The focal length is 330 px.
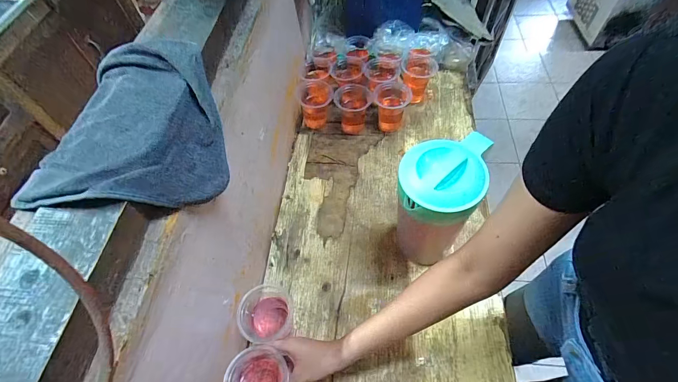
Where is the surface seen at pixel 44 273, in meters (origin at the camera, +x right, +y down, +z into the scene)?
(-0.242, 0.068, 0.274)

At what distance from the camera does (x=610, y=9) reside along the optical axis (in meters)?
1.979

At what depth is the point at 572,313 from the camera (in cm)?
44.3

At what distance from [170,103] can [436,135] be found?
61.0cm

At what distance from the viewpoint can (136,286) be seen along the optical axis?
31.3 centimetres

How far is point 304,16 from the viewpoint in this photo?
0.790 meters

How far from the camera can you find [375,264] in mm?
648

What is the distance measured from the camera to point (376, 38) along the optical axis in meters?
0.897

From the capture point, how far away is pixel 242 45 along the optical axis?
19.74 inches

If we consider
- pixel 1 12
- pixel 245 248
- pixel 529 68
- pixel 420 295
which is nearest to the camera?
pixel 420 295

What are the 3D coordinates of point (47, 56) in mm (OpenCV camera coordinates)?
(-1119, -515, 1283)

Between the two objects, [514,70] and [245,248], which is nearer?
[245,248]

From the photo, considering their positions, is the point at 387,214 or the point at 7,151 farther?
the point at 7,151

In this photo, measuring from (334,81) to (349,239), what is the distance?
39.8 centimetres

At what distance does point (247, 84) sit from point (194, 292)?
1.041 feet

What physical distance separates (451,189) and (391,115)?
16.91 inches

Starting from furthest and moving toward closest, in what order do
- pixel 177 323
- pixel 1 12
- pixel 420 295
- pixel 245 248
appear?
pixel 1 12 → pixel 245 248 → pixel 420 295 → pixel 177 323

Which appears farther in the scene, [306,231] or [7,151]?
[7,151]

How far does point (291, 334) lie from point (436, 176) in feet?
1.225

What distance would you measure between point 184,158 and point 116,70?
0.499 ft

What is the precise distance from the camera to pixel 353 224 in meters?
0.696

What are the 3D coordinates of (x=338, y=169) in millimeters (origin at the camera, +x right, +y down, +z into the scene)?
(-1, -50, 772)

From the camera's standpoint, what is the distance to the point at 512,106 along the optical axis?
1.862 metres
